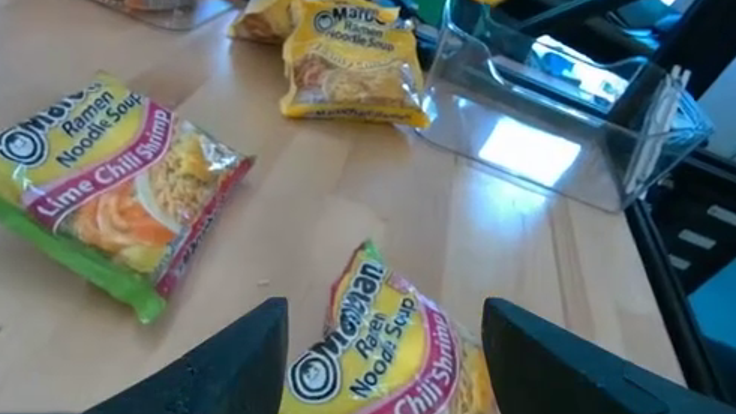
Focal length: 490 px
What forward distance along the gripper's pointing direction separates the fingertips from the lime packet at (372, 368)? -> 8.1 centimeters
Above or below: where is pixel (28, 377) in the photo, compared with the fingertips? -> below
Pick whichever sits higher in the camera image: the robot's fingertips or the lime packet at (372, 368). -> the robot's fingertips
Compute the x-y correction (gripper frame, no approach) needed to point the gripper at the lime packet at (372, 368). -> 0.4 centimeters right, 7.2 centimeters down
